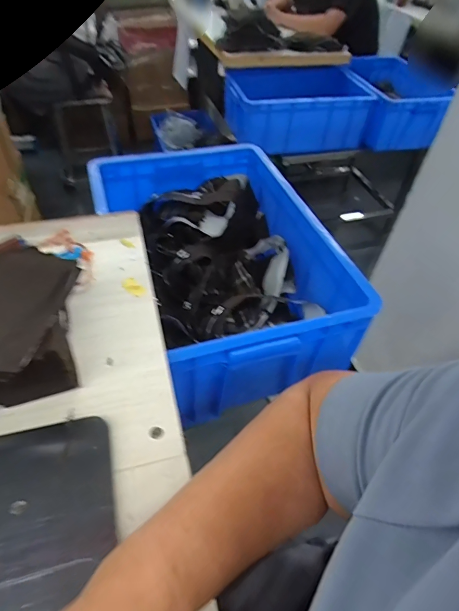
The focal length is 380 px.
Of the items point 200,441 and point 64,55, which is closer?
point 200,441

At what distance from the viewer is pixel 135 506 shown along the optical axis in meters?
0.332

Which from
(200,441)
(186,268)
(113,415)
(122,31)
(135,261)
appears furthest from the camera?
(122,31)

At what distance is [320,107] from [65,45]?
1.017 meters

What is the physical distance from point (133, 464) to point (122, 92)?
230.4 cm

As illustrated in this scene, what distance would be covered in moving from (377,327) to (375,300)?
60.1cm

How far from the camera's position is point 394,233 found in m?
1.033

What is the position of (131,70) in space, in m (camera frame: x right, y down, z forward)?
(-0.534, -1.281, 2.068)

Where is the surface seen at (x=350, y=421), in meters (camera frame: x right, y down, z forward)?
(0.082, 0.079, 0.258)

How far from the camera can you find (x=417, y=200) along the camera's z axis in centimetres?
87.8

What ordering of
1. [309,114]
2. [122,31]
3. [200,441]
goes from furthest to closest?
[122,31]
[309,114]
[200,441]

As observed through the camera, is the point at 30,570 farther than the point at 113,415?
No

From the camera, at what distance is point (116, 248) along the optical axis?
55.9cm

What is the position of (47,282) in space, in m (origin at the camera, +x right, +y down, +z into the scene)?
(-0.181, -0.023, 0.377)

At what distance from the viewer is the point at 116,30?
1.806 metres

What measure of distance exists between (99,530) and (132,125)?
2.407 m

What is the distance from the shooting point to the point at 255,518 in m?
0.254

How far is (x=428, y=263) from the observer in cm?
99.3

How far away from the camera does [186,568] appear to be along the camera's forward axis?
213 mm

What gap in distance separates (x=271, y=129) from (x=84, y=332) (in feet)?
3.994

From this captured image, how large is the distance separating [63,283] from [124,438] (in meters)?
0.164

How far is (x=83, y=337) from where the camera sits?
44.5cm

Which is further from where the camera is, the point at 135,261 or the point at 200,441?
the point at 200,441
